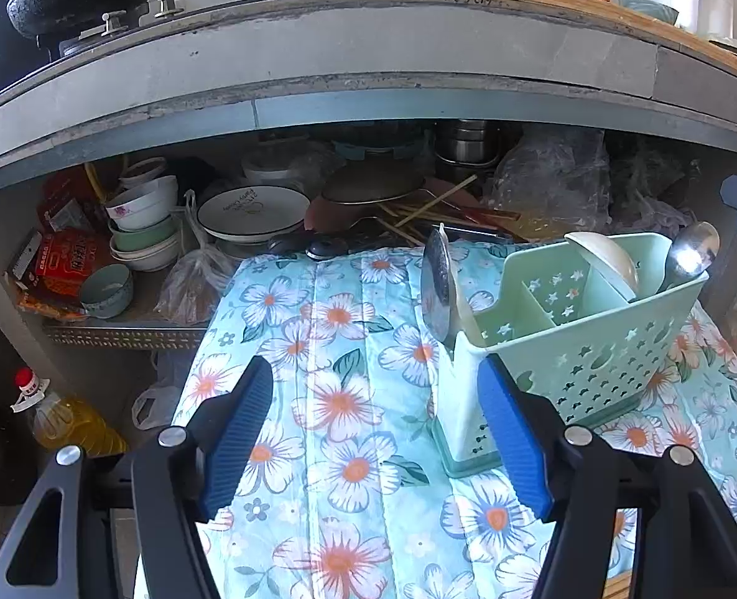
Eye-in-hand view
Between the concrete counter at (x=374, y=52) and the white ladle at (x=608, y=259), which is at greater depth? I think the concrete counter.
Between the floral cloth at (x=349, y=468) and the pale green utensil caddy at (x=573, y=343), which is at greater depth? I think the floral cloth.
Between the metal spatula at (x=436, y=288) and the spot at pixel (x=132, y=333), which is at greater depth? I think the spot at pixel (x=132, y=333).
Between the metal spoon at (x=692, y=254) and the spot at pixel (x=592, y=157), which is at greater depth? I think the spot at pixel (x=592, y=157).
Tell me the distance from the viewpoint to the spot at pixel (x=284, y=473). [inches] Roughly 9.8 inches from the viewpoint.
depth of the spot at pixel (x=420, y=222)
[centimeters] 56.8 centimeters.
